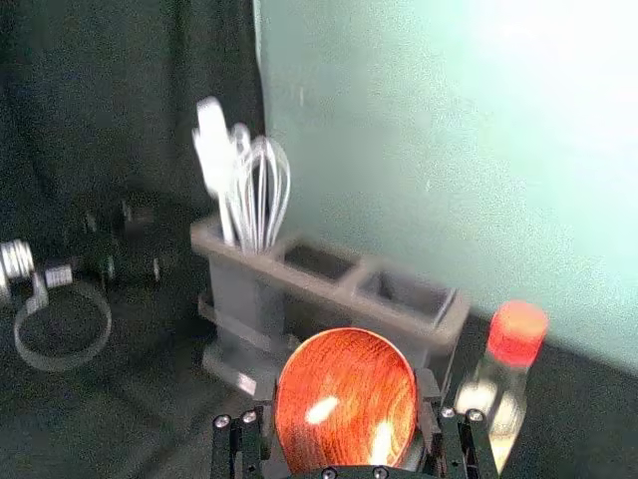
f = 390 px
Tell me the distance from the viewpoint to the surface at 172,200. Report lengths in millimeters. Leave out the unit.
771

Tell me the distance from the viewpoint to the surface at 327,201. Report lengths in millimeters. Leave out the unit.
965

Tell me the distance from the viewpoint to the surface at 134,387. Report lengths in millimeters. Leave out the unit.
395

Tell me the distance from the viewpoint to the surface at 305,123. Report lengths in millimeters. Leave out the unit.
912

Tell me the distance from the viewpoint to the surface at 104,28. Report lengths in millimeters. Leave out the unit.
693

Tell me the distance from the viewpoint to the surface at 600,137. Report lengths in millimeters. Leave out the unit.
619

